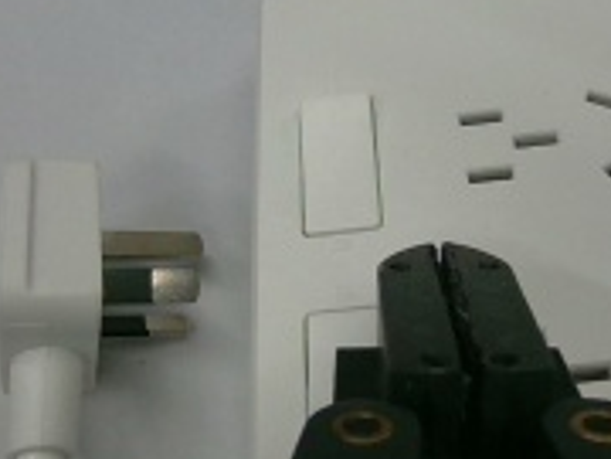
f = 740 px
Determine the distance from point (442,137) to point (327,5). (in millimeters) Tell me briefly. Straight-line distance, point (442,137) to point (327,5): 43 millimetres.
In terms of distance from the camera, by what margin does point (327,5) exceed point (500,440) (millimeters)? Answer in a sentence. Along the optical axis, point (327,5) is offset behind point (500,440) by 83 millimetres.
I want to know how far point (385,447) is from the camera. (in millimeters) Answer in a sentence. From the look of it, point (385,447) is 66 millimetres from the camera.
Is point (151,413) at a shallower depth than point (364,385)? No
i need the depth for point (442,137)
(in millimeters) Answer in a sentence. The range from the camera to point (442,137) is 132 millimetres.
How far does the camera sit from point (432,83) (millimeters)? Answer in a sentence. The range from the camera to point (432,83) is 139 millimetres.
